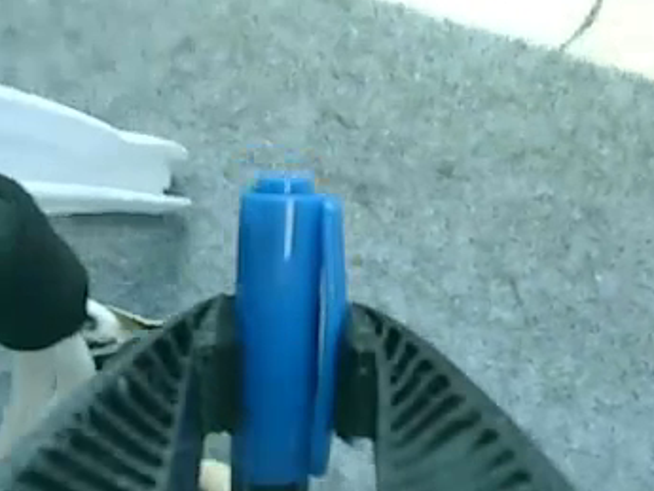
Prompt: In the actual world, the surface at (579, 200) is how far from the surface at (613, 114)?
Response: roughly 3.4 cm

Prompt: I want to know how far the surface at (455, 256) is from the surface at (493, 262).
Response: roughly 1.2 cm

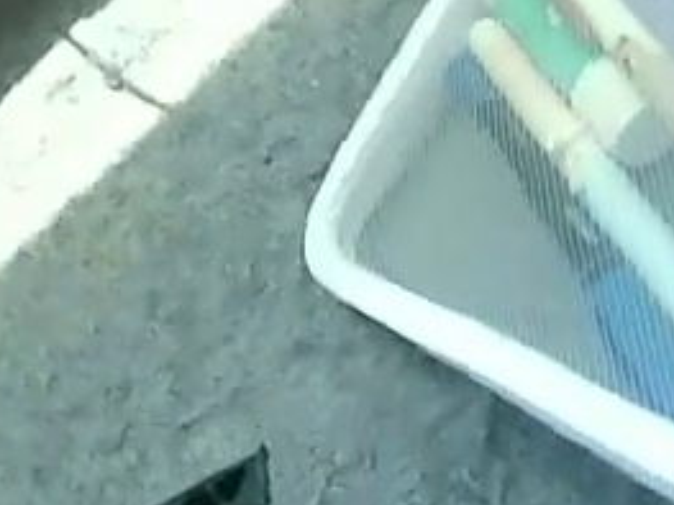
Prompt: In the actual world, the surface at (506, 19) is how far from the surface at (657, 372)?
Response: roughly 11.3 cm

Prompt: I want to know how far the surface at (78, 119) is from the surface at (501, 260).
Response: roughly 15.2 cm

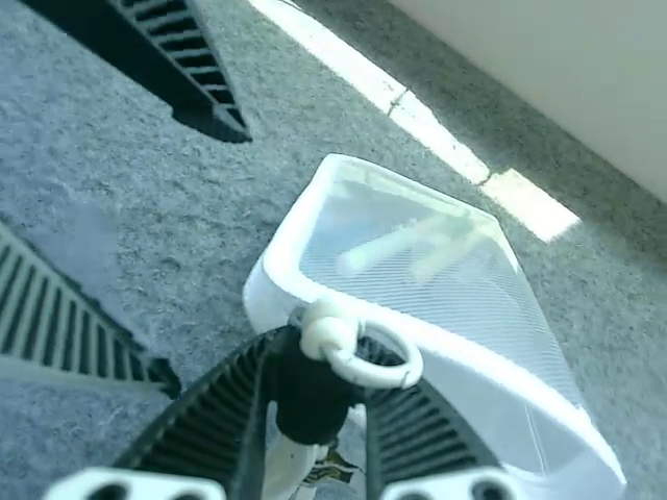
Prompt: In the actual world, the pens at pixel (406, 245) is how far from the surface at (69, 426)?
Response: roughly 19.8 cm

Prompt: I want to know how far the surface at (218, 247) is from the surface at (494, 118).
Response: roughly 28.7 cm

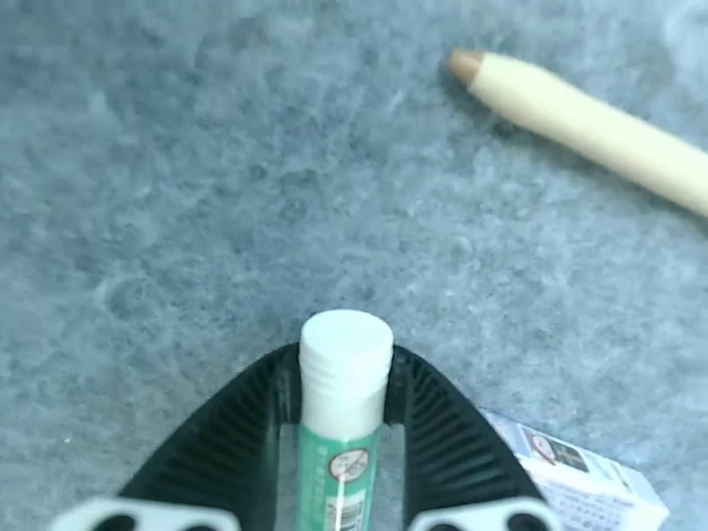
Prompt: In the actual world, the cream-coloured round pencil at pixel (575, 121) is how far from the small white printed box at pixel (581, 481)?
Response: roughly 8.9 cm

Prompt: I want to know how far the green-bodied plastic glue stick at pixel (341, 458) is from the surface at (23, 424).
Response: roughly 9.9 cm

